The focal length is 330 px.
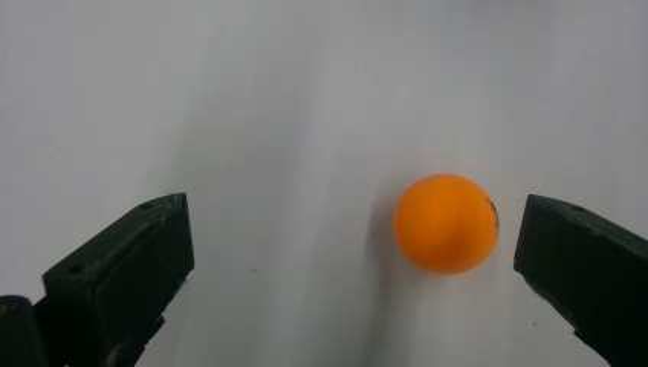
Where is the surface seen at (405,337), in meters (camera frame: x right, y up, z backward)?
(0.036, -0.068, -0.148)

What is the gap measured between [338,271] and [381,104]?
3.45 inches

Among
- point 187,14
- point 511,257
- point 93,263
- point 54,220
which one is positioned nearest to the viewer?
point 93,263

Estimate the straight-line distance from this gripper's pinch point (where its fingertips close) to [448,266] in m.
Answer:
0.05

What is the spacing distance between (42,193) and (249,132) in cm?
12.5

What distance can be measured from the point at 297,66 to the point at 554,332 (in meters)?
0.18

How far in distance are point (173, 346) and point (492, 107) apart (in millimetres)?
196

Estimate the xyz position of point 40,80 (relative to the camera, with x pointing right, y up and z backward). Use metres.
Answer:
(-0.176, 0.064, -0.205)

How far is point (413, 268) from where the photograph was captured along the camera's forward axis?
0.15 m

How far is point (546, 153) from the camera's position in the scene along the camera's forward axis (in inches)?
6.22

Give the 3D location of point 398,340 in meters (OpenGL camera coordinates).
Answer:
(0.033, -0.070, -0.148)

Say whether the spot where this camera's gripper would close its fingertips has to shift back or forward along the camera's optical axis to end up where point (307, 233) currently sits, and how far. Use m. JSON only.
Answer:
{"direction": "forward", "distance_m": 0.050}

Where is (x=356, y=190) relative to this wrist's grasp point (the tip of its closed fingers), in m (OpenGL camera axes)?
(0.007, 0.004, -0.052)

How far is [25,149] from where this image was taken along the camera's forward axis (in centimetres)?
19.5

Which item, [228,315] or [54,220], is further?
[54,220]

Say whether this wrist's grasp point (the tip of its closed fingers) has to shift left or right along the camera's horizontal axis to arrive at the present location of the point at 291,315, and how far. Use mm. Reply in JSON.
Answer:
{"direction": "left", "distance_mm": 25}

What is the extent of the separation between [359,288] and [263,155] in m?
0.08

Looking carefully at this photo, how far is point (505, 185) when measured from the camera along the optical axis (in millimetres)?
157

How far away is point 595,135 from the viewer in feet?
0.52

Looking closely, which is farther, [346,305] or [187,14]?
[187,14]

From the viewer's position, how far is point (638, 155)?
0.501ft

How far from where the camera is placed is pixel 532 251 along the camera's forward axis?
7.3 cm

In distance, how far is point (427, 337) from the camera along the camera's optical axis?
14.7 cm

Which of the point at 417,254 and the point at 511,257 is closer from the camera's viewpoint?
the point at 417,254

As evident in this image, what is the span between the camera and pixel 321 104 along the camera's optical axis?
7.01 inches

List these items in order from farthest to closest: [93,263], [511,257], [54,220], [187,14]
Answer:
[187,14], [54,220], [511,257], [93,263]

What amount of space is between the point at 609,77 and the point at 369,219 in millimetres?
138
